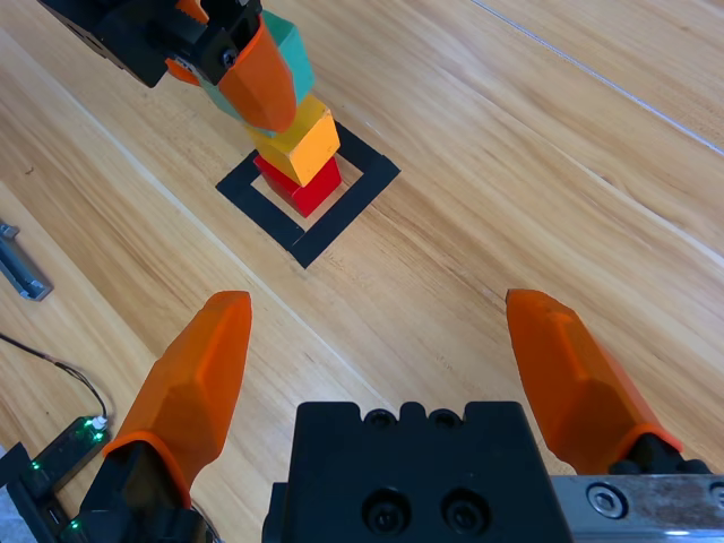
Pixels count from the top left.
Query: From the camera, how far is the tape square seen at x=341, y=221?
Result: 32.8 cm
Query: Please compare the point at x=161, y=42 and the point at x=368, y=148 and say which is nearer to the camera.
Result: the point at x=161, y=42
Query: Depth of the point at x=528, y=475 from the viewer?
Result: 6.9 cm
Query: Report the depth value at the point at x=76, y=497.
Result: 30.0 cm
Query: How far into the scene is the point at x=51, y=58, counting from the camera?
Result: 39.9 cm
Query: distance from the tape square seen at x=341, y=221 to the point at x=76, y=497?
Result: 26.4 cm
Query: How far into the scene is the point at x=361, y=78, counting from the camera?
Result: 35.7 cm
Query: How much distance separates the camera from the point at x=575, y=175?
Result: 31.6 cm
